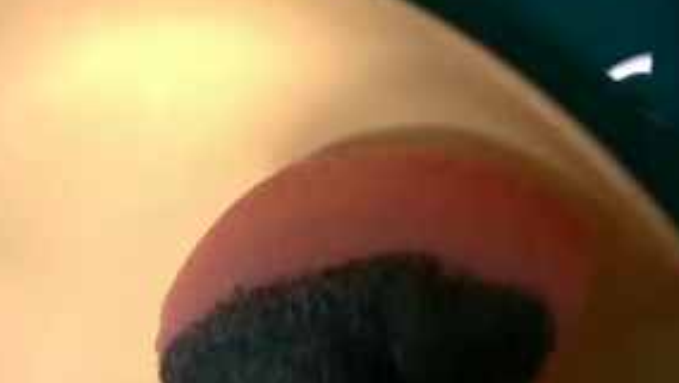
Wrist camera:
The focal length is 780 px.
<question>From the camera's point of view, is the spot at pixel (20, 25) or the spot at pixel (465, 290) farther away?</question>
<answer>The spot at pixel (20, 25).</answer>
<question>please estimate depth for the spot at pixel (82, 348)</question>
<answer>138 millimeters.</answer>
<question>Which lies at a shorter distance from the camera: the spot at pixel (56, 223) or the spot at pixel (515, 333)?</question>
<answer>The spot at pixel (515, 333).</answer>
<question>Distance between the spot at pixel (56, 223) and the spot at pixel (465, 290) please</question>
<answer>80 millimeters.</answer>
